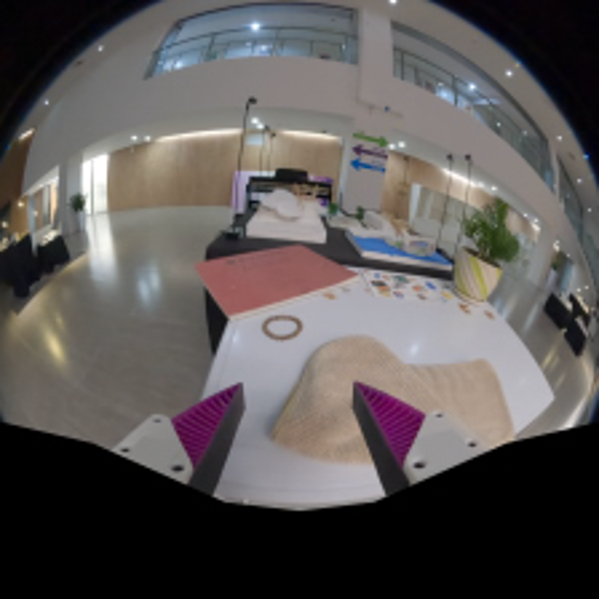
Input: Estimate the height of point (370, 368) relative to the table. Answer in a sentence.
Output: It's 22 mm up.
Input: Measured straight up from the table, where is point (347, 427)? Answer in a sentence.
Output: Its height is 23 mm.
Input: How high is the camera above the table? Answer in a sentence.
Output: The camera is at 265 mm.
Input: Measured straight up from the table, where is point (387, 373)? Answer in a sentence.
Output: It's 26 mm up.
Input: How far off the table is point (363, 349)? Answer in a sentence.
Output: Its height is 26 mm.
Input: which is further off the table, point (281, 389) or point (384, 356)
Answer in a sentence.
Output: It's point (384, 356).
